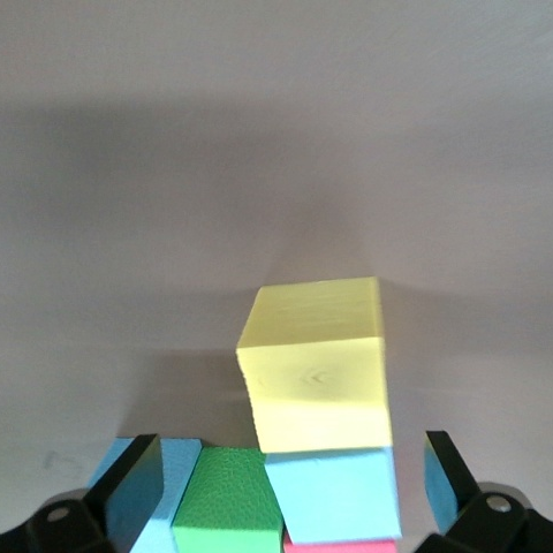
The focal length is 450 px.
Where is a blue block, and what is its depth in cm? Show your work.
Position in the image: (336, 495)
Opposite edges: (277, 499), (397, 492)
Apparent size = √((397 - 277)² + (499 - 492)²) = 120 px
Physical size ≈ 6.0 cm
Depth = focal length × physical size / apparent size = 450 × 6.0 / 120 = 22.5 cm
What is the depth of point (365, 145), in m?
0.209
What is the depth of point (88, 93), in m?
0.206
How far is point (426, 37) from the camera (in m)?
0.189
